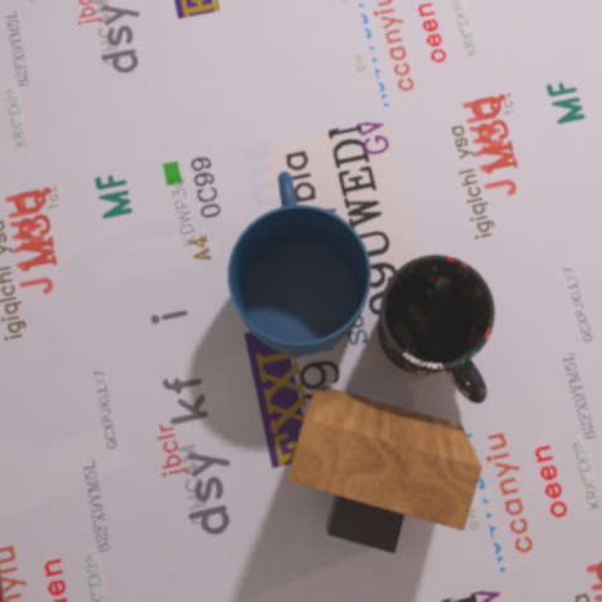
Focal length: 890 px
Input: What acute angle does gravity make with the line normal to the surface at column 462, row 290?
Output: About 87°
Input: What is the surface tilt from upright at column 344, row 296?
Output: About 90°
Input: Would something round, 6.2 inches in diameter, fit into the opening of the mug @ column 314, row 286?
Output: No
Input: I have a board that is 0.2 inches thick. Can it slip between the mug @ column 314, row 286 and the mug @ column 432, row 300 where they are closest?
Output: Yes
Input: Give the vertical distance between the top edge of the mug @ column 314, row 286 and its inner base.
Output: About 3.1 inches
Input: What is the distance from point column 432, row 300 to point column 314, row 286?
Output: About 3.4 inches
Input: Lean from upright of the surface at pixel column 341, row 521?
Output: About 90°
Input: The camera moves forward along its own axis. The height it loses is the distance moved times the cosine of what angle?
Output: About 11°
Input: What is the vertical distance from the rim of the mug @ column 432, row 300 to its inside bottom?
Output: About 3.0 inches
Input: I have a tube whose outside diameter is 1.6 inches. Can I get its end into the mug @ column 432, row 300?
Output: Yes
